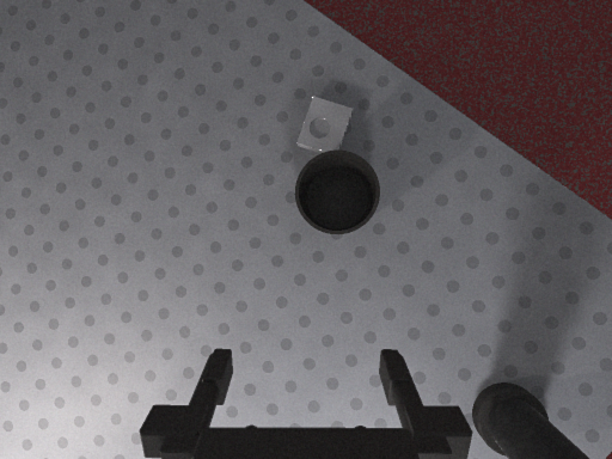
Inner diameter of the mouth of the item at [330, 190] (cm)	10 centimeters
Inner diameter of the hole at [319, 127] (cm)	3 centimeters
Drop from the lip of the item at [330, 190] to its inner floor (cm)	6 centimeters
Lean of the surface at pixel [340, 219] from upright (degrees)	90°
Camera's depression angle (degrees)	84°
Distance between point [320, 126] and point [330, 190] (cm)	9 centimeters
